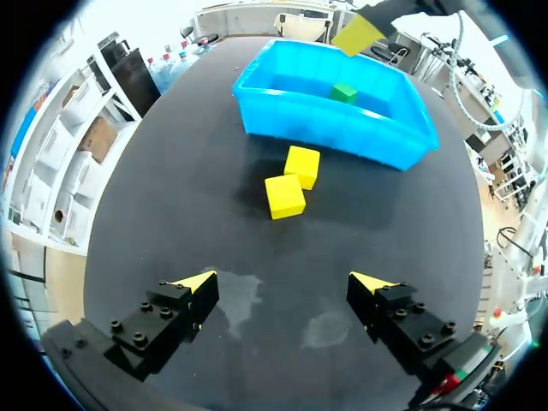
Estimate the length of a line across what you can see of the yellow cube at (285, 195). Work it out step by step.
Real span ≈ 3.0 cm
Edges: (268, 199), (302, 192)
Apparent span = sqrt((302 - 268)^2 + (199 - 192)^2) = 35 px
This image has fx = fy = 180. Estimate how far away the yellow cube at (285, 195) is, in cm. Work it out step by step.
Distance = focal length * real span / apparent span = 180 * 3.0 / 35 = 15.4 cm
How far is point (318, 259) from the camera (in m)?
0.168
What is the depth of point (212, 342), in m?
0.136
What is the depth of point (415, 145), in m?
0.147
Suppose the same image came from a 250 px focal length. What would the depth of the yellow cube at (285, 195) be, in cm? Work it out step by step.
Distance = focal length * real span / apparent span = 250 * 3.0 / 35 = 21.4 cm
